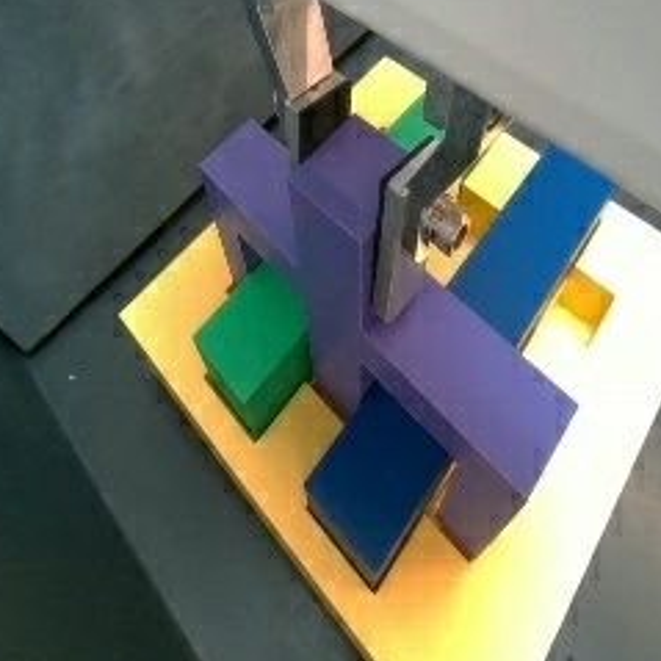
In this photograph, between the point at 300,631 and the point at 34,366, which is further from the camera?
the point at 34,366

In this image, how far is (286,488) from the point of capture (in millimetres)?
193

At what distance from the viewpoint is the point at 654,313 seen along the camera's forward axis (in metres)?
0.220

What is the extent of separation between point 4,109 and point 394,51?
0.317 metres

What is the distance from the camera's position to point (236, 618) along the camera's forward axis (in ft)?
0.720

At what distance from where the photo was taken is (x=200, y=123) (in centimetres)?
33.8

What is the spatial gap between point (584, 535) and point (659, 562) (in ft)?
0.265

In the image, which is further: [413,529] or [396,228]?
[413,529]

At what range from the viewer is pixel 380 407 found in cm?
17.6

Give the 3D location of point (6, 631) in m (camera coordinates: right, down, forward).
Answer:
(-0.108, 0.076, 0.141)

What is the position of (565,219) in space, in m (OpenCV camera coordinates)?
(0.115, -0.041, 0.213)

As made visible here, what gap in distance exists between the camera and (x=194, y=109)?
1.099 feet

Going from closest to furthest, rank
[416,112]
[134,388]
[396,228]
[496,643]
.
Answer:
[396,228], [496,643], [416,112], [134,388]

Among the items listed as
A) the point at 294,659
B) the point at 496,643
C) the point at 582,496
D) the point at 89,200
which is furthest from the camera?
the point at 89,200

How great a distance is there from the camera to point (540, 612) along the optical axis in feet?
0.550

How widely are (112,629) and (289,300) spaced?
132mm

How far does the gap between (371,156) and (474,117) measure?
45 mm

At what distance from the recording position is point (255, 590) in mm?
225

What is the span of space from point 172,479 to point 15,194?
17.6 cm

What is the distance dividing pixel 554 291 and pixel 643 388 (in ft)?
0.170

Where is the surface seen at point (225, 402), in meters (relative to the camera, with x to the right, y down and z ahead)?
(-0.053, 0.027, 0.219)

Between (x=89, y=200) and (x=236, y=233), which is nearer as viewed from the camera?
(x=236, y=233)

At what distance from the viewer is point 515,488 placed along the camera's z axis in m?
0.123
